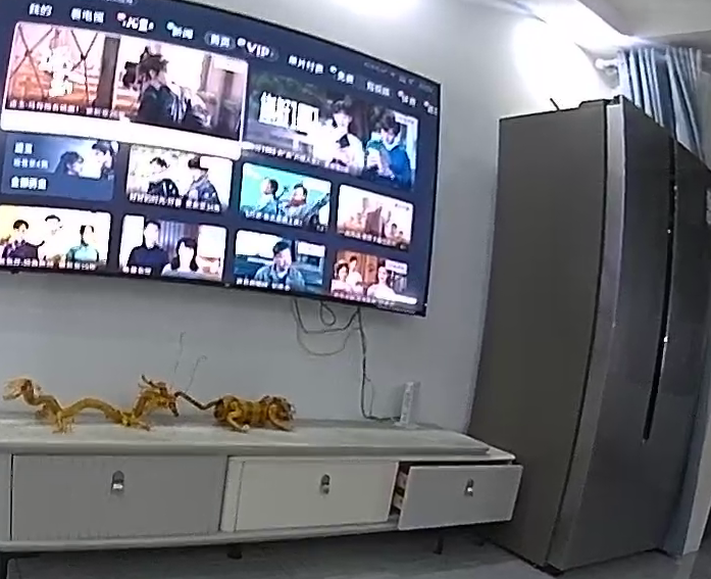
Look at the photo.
- How far back from the lens is pixel column 129, row 260?
- 1.66 m
- From the camera, how far is pixel column 683, row 567?
- 2.43 m
- Does pixel column 410, row 388 fall at a range of less than 1.3 m from the camera? (yes/no)
- no
- Compute the depth difference, pixel column 213, row 270 minus pixel column 7, row 75.
- 0.35 m
- Taking depth into account, what's the distance between pixel column 683, row 567 and pixel column 7, row 75?
- 3.19 m
- How far off is pixel column 628, row 206 from whoever took this picture?
- 2.12 m
- Under 0.9 m from the camera, pixel column 123, row 25? (yes/no)
- no
- Give the 3D distance separating pixel column 129, row 260 and pixel column 410, row 388.
- 1.14 m
